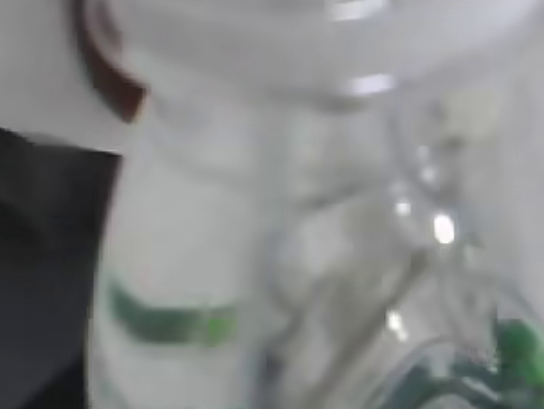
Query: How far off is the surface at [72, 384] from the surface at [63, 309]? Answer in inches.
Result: 5.2
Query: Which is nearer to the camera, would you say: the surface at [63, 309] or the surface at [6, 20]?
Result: surface at [63, 309]
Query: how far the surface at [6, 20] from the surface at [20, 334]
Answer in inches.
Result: 3.9
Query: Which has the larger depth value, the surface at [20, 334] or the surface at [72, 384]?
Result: surface at [20, 334]
